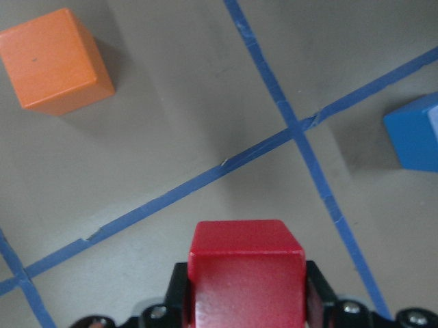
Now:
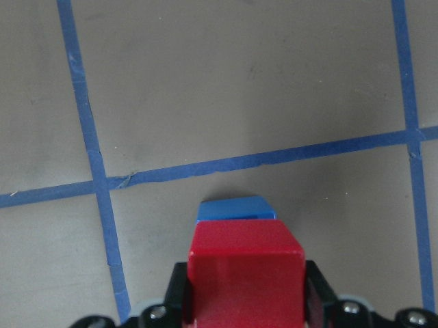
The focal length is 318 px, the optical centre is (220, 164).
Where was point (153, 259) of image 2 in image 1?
[357, 180]
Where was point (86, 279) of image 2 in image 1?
[306, 218]
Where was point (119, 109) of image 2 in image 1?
[291, 58]
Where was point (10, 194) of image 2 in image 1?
[220, 164]
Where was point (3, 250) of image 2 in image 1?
[227, 218]
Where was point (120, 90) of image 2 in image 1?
[287, 41]
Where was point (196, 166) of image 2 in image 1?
[368, 86]
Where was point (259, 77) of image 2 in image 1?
out of view
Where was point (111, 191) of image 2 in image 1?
[305, 132]
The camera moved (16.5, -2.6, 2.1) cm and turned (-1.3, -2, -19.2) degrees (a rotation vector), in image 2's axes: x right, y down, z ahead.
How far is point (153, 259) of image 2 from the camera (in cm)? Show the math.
In image 1: (357, 180)
Lens distortion: small
Corrected for the turn = (357, 180) rotated by (1.3, 2, 19.2) degrees = (358, 220)
Disparity in x = 358 - 153 = 205 px
Pixels from centre = 358 - 220 = 138 px
Depth = (focal length * move right - pixels from centre * move ahead) / disparity = (318 * 16.5 - 138 * 2.1) / 205 = (5247 - 289.8) / 205 = 4957.2 / 205 = 24.2 cm
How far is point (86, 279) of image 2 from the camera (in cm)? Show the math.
In image 1: (306, 218)
Lens distortion: small
Corrected for the turn = (306, 218) rotated by (1.3, 2, 19.2) degrees = (296, 238)
Disparity in x = 296 - 86 = 210 px
Pixels from centre = 296 - 220 = 76 px
Depth = (focal length * move right - pixels from centre * move ahead) / disparity = (318 * 16.5 - 76 * 2.1) / 210 = (5247 - 159.6) / 210 = 5087.4 / 210 = 24.2 cm
